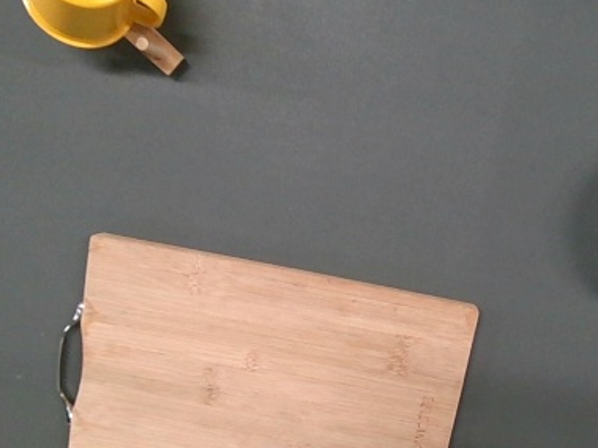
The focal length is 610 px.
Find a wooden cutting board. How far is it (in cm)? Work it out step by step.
Position in the image: (273, 398)
Edges: (84, 362), (450, 433)
Apparent size = √((450 − 84)² + (433 − 362)²) = 373 px
Physical size ≈ 32.3 cm
Distance = focal length × physical size ÷ apparent size = 610 × 32.3 ÷ 373 = 52.8 cm
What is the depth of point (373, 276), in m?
0.52
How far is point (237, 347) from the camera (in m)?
0.52
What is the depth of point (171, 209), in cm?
51.3
